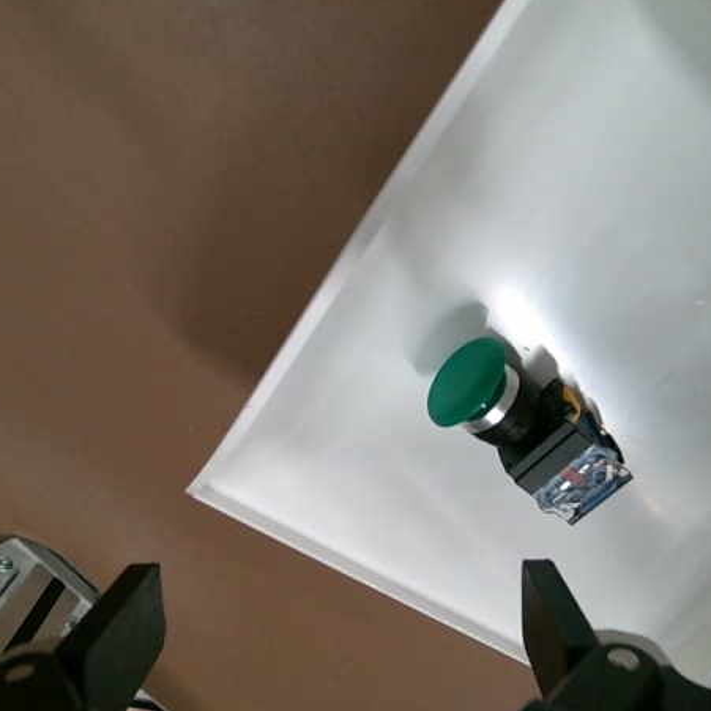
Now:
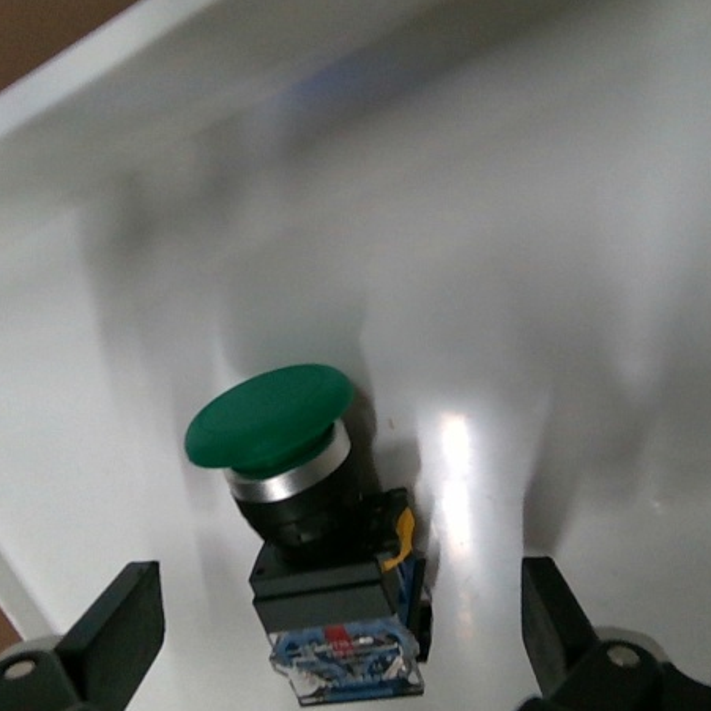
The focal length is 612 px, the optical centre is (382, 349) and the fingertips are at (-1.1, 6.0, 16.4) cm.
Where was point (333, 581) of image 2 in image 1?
[550, 446]
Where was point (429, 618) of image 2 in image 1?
[611, 439]
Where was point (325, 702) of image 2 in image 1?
[582, 515]
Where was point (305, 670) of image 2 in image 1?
[562, 503]
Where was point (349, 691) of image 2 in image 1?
[592, 500]
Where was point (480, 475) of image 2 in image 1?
[591, 347]
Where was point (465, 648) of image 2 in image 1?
[642, 446]
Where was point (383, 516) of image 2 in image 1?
[554, 398]
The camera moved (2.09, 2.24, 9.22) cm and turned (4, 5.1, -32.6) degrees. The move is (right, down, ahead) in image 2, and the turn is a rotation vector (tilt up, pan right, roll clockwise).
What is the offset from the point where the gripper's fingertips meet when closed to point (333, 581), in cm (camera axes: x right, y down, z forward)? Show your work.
Match in image 1: (550, 446)
Lens distortion: small
Without the rotation = (550, 446) rotated by (-4, -5.1, 32.6) degrees = (408, 547)
Parallax in x = 408 - 333 = 75 px
Pixels from centre = 408 - 382 = 26 px
Depth = (focal length * move right - pixels from centre * move ahead) / parallax = (612 * 2.09 - 26 * 9.22) / 75 = (1279.08 - 239.72) / 75 = 1039.36 / 75 = 13.9 cm
Right of the camera = (x - centre x) * depth / focal length = (333 - 382) * 13.9 / 612 = -1.1 cm
Down from the camera = (y - centre y) * depth / focal length = (581 - 349) * 13.9 / 612 = 5.3 cm
Offset = (right, down, depth) - fingertips = (-1.1, 5.3, 13.9) - (-1.1, 6.0, 16.4) = (0.0, -0.7, -2.5) cm
Is that point where the fingertips would close? yes
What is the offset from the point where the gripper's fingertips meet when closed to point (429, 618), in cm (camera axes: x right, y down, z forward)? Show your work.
Match in image 1: (611, 439)
Lens distortion: small
Without the rotation = (611, 439) rotated by (-4, -5.1, 32.6) degrees = (462, 573)
Parallax in y = 573 - 618 = -45 px
Pixels from centre = 573 - 349 = 224 px
Depth = (focal length * move down - pixels from centre * move ahead) / parallax = (612 * 2.24 - 224 * 9.22) / (-45) = (1370.88 - 2065.28) / (-45) = -694.4 / (-45) = 15.4 cm
Right of the camera = (x - centre x) * depth / focal length = (429 - 382) * 15.4 / 612 = 1.2 cm
Down from the camera = (y - centre y) * depth / focal length = (618 - 349) * 15.4 / 612 = 6.8 cm
Offset = (right, down, depth) - fingertips = (1.2, 6.8, 15.4) - (-1.1, 6.0, 16.4) = (2.3, 0.8, -1.0) cm
Is that point where the fingertips would close? maybe
